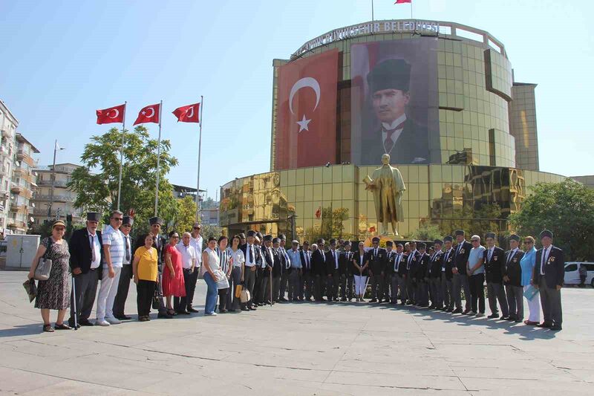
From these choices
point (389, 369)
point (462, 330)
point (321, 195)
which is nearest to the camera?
point (389, 369)

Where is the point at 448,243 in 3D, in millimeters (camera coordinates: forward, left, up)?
(13234, -4259, -1270)

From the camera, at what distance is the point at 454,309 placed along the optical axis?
42.4 feet

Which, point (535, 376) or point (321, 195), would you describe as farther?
point (321, 195)

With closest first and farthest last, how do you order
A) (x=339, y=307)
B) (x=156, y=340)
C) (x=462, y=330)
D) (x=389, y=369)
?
(x=389, y=369) < (x=156, y=340) < (x=462, y=330) < (x=339, y=307)

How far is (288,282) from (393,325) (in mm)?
6686

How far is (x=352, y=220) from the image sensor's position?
4819 centimetres

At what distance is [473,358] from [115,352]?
4599mm

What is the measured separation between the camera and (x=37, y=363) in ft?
17.1

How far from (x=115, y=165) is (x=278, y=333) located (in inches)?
1437

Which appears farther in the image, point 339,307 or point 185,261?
point 339,307

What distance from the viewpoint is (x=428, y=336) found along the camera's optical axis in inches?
316

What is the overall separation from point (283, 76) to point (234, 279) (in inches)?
2120

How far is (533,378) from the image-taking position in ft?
16.5

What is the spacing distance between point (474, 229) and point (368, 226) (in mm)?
10227

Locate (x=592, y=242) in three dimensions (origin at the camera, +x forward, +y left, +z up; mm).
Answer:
(35344, -22107, -3337)

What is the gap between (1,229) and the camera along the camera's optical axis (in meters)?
58.8

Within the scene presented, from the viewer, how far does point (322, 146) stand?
57250 millimetres

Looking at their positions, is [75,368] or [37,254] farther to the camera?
[37,254]

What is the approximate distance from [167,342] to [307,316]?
4.52m

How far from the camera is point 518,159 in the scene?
2840 inches

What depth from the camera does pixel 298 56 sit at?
66688mm

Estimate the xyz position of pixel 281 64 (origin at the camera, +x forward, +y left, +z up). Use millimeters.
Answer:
(73562, 2489, 20836)
